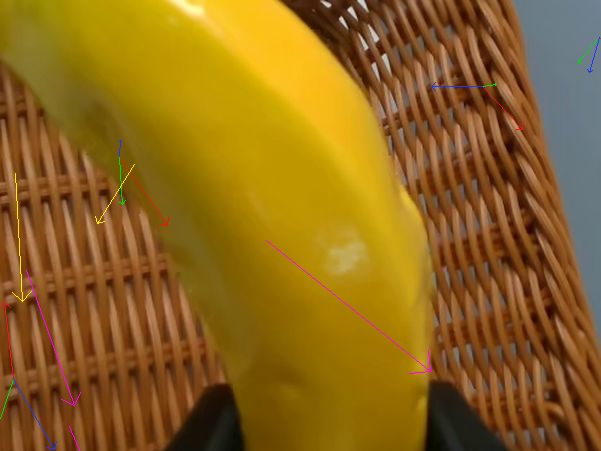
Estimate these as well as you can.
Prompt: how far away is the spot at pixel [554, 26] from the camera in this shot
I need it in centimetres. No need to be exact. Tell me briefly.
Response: Approximately 33 centimeters.

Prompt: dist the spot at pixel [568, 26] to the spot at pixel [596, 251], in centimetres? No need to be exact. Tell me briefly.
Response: Approximately 10 centimeters.

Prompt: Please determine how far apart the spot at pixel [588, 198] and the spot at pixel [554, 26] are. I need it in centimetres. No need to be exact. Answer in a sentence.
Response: They're about 8 centimeters apart.

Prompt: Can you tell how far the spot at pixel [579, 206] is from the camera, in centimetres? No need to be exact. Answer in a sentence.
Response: I'd say 33 centimeters.

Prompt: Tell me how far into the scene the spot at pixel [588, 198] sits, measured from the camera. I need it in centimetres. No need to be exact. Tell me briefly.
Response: Roughly 33 centimeters from the viewpoint.

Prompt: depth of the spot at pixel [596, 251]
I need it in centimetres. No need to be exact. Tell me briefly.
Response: 33 centimeters from the camera.

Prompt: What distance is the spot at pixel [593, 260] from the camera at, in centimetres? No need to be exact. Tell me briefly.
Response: Close to 33 centimeters.

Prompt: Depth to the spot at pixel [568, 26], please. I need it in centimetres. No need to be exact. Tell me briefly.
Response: Estimated at 33 centimeters.

